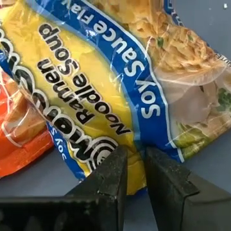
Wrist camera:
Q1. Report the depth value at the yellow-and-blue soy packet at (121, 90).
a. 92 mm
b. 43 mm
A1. a

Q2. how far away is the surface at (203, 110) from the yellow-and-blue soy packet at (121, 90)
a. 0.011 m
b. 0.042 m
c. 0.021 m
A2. b

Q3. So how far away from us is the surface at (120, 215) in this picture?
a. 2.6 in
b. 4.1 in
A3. a

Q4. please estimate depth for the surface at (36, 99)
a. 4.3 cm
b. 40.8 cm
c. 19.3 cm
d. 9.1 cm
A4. d

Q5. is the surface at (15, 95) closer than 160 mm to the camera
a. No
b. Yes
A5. b

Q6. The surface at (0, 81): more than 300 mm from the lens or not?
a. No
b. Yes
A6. a

